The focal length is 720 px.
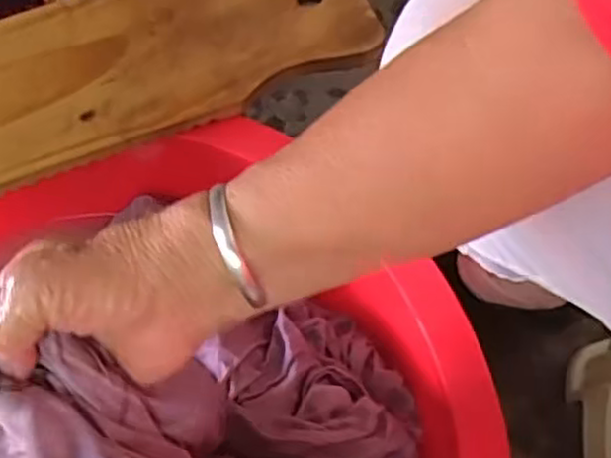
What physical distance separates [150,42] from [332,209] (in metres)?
0.43

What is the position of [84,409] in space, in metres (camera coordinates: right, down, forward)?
(-0.097, 0.079, 0.302)

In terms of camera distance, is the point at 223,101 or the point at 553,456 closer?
the point at 223,101

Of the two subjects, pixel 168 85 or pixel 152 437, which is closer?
pixel 152 437

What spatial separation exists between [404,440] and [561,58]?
39.2 centimetres

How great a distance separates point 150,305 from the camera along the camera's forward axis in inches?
11.69

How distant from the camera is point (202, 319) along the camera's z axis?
309 millimetres

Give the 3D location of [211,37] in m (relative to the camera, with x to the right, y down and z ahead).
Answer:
(-0.088, -0.175, 0.666)

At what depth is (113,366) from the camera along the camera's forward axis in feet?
1.05

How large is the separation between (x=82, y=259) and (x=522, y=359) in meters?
0.58

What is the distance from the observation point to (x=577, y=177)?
0.967ft

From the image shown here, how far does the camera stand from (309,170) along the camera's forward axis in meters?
0.29

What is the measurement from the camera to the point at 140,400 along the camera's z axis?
0.33 m

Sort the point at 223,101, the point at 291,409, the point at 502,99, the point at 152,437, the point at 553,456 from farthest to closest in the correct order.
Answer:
the point at 553,456
the point at 223,101
the point at 291,409
the point at 152,437
the point at 502,99

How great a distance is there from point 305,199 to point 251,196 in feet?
0.08

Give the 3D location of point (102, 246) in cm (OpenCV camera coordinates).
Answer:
(-8.7, 0.8, 29.8)

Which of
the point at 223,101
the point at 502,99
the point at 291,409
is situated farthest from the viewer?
the point at 223,101

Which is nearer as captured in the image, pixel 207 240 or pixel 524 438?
pixel 207 240

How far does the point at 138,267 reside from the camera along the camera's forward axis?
29.6 centimetres

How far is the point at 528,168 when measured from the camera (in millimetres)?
287

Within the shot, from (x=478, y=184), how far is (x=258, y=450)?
310 millimetres

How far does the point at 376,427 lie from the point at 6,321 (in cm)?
35.3

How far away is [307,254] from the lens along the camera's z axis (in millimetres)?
298
